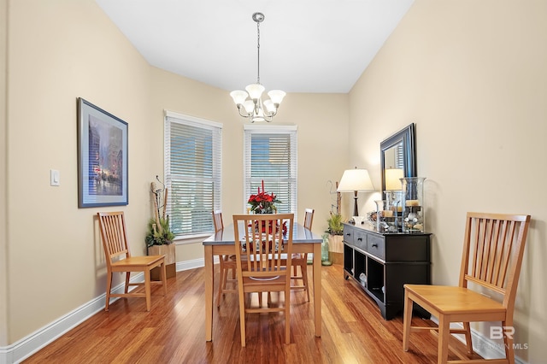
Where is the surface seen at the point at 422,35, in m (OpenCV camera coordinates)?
(1.37, -1.35, 2.75)

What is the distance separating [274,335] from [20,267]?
1.85 meters

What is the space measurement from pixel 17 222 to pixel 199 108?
10.3 ft

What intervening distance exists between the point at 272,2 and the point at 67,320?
10.9ft

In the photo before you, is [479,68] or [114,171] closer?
[479,68]

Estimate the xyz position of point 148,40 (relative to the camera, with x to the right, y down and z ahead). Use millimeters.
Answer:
(-1497, -1691, 3578)

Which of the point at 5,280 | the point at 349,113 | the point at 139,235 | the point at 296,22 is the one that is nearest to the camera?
the point at 5,280

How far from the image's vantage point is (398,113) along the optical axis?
329 cm

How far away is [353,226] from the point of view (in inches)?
137

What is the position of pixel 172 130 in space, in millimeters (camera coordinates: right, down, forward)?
(-1530, -781, 4520)

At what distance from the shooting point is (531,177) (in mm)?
1647

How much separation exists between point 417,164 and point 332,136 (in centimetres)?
252

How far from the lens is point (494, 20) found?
6.25 ft

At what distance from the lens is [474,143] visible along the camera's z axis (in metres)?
2.09

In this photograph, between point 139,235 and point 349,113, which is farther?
point 349,113

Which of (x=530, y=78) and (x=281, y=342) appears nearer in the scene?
(x=530, y=78)

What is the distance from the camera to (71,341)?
226 centimetres

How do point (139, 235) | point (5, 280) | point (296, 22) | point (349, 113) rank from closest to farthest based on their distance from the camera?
point (5, 280) < point (296, 22) < point (139, 235) < point (349, 113)

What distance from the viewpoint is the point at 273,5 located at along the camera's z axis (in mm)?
2906

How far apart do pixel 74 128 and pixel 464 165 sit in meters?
3.18

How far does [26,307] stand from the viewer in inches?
81.3

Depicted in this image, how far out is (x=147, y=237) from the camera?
4.00m

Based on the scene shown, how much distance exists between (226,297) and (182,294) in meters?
0.51
